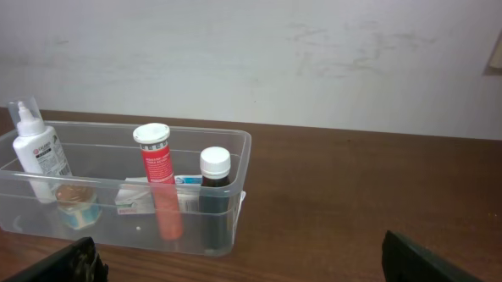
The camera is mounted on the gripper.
Question: Is the white bottle on the left or right of the gripper as seen in the photo?
A) left B) right
Answer: A

Question: The container at column 100, row 146, left or right of the fingertips, and how much?
A) 19 centimeters to the left B) 19 centimeters to the right
Answer: A

Question: would 58 centimeters of forward travel leave the gripper short of the container at column 100, row 146
A) No B) Yes
Answer: A

Question: Would the hand remain short of the white bottle following a 20 centimeters forward move along its axis?
A) Yes B) No
Answer: A

